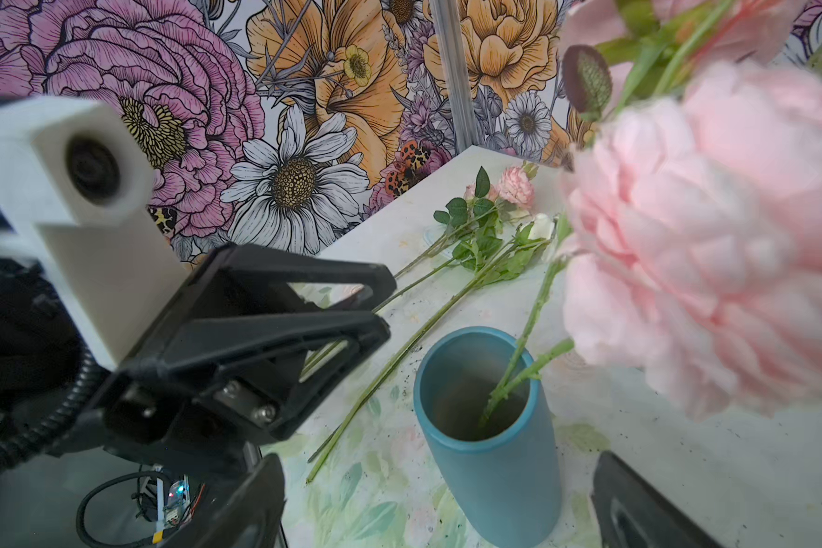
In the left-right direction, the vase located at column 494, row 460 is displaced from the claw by 3cm to the right.
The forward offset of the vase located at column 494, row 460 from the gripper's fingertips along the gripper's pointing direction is 4cm.
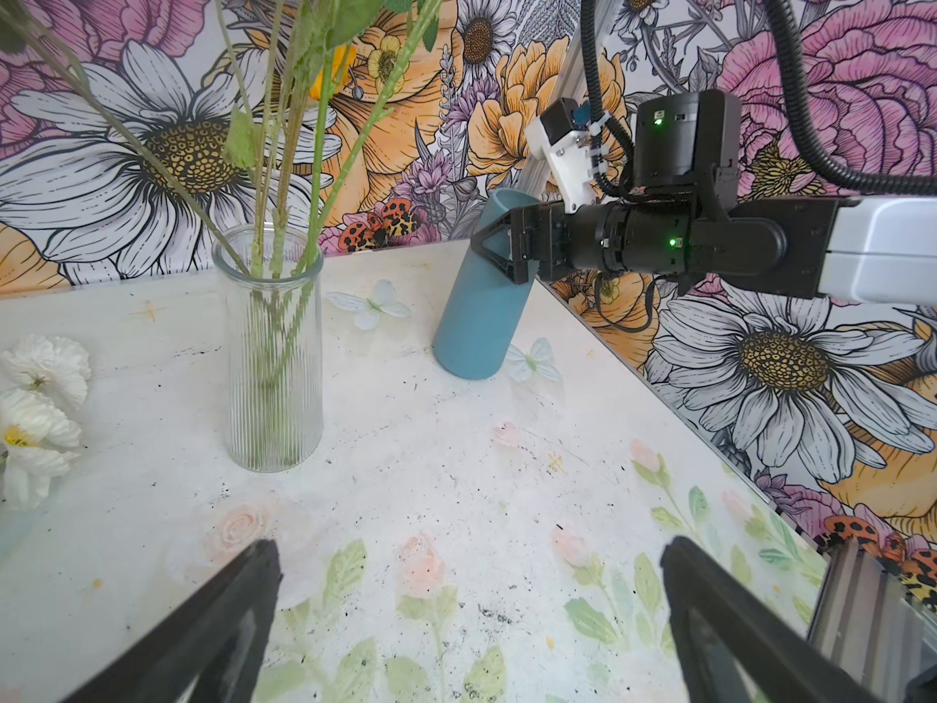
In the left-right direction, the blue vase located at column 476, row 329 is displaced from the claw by 1cm to the right.
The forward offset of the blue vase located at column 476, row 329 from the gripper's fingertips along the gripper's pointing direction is 37cm.
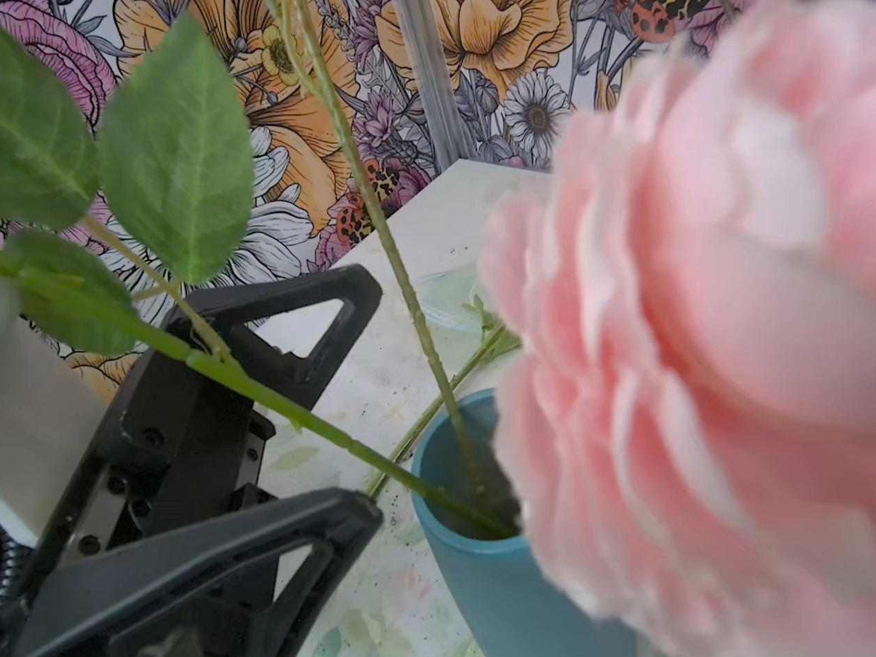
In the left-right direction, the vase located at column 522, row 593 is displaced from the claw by 4cm to the right.
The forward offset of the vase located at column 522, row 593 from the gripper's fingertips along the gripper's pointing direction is 6cm.
